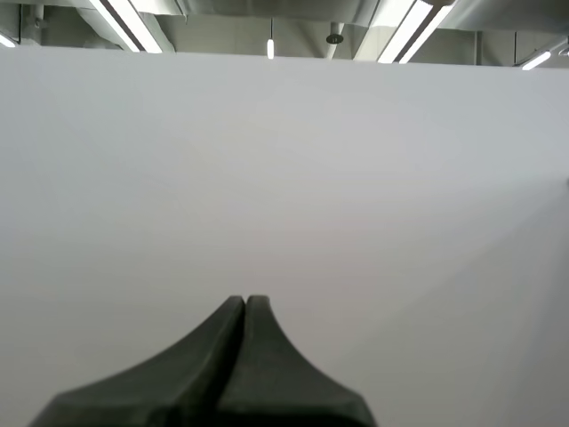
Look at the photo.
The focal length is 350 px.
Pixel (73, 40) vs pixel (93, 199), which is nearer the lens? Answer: Pixel (93, 199)
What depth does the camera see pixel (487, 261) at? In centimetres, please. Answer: 45.7 centimeters
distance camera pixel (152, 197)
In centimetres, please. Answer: 44.9 centimeters
